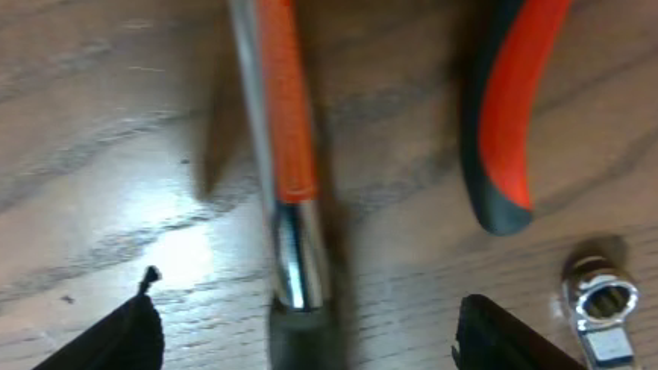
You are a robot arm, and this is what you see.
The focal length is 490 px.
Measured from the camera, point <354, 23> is 9.9 centimeters away.
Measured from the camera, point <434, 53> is 10.3 centimeters away.
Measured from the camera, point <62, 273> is 12.3 centimeters away.
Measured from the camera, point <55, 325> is 13.0 centimeters away.
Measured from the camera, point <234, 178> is 11.4 centimeters away.
